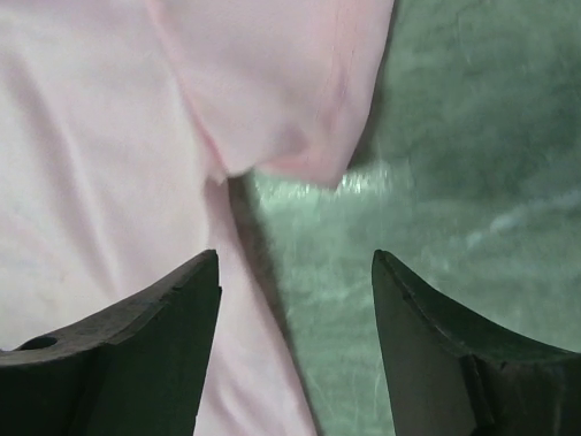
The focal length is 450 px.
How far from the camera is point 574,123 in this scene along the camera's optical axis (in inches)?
5.43

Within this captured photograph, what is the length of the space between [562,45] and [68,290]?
27.3cm

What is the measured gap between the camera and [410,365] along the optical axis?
9.3 centimetres

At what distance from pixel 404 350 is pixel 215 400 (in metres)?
0.196

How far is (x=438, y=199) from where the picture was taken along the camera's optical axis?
166mm

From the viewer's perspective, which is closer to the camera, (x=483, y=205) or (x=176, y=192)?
(x=483, y=205)

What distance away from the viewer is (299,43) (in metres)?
0.155

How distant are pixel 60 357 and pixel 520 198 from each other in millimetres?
147

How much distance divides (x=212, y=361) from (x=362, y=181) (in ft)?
0.458

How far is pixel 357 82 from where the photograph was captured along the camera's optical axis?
153 mm

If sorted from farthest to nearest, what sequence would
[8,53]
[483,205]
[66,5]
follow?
[8,53]
[66,5]
[483,205]

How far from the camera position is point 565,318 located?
0.169 m

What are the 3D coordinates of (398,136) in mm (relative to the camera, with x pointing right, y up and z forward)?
(39, 29, 161)

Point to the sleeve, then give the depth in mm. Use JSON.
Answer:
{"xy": [278, 46], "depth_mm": 158}

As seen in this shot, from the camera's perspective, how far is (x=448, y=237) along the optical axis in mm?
172

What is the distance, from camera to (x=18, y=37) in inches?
7.78

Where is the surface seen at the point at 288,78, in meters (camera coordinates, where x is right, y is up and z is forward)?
(-0.001, 0.050, 0.160)

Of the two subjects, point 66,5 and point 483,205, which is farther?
point 66,5
